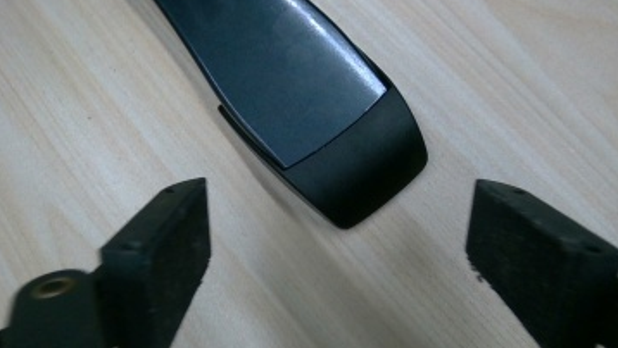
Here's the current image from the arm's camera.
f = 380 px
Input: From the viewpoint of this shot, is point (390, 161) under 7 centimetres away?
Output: No
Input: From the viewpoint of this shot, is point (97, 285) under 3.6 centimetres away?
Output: No
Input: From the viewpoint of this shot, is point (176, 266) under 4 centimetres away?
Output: No
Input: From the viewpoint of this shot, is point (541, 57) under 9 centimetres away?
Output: No
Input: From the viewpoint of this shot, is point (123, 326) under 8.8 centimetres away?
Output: Yes
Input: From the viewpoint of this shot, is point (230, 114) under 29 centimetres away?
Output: Yes
